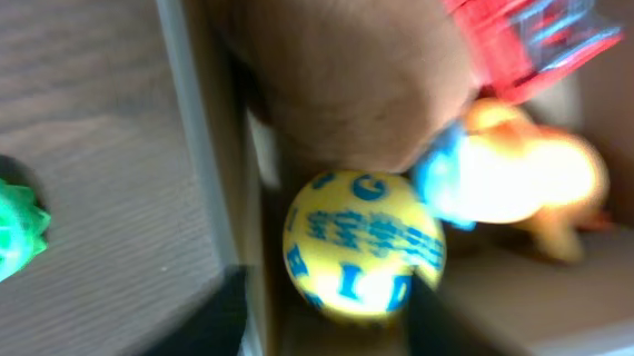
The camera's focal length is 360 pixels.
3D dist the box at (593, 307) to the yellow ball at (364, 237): 9 cm
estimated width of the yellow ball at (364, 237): 6 cm
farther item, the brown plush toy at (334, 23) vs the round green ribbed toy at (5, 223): the round green ribbed toy
